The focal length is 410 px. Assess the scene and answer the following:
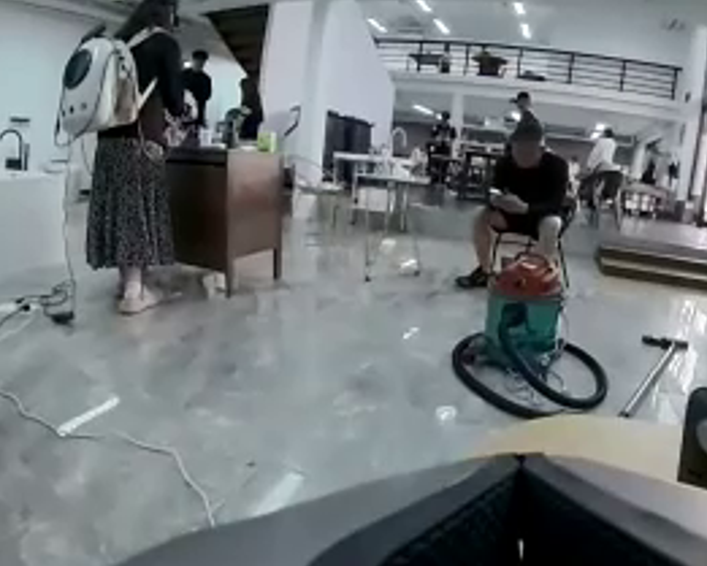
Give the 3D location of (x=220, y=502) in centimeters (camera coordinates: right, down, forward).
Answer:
(-33.5, 50.5, 95.9)

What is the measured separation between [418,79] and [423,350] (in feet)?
14.637

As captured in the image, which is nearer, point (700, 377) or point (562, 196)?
point (700, 377)

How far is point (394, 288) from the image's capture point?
2577 millimetres

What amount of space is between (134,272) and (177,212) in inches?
16.85

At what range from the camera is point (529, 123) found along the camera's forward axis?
6.971 ft

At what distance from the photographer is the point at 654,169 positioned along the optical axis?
3.964m

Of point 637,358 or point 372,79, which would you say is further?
point 372,79

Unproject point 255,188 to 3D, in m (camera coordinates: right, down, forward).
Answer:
(-0.542, -0.505, 2.313)

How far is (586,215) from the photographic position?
405.0 cm

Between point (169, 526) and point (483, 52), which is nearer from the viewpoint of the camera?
point (169, 526)

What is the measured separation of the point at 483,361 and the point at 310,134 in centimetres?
387.8

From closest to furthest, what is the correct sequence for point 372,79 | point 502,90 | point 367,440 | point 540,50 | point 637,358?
point 367,440
point 637,358
point 540,50
point 502,90
point 372,79

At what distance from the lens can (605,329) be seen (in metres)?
1.935

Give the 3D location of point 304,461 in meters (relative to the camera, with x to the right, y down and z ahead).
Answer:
(-0.146, 0.469, 1.100)

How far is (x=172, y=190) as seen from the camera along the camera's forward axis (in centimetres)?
234.6

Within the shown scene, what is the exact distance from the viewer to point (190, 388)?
1445 millimetres

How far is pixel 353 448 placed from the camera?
1.152 metres

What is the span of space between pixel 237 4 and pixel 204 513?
575.0cm

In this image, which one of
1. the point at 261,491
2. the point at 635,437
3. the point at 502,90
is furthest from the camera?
the point at 502,90

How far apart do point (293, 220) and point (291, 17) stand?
102.63 inches

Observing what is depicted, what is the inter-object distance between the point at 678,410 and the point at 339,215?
161.39 inches

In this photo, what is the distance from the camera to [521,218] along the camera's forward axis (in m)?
2.315
